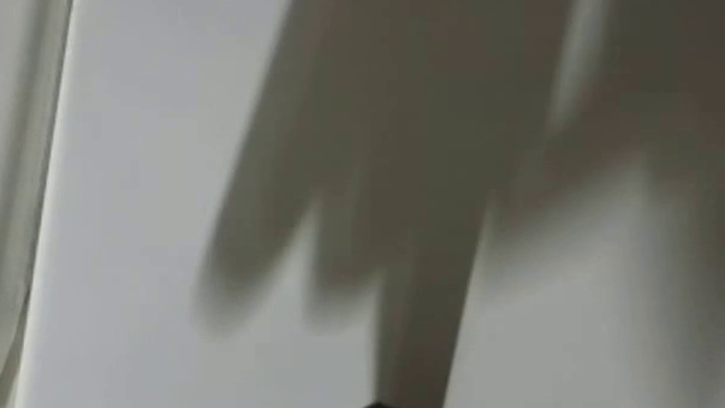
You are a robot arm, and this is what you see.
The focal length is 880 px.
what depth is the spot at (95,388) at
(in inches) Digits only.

6.6

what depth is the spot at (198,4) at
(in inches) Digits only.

8.5

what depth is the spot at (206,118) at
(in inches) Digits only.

7.8

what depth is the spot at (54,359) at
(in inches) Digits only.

6.7

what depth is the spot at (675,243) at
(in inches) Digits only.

6.7

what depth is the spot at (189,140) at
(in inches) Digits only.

7.7

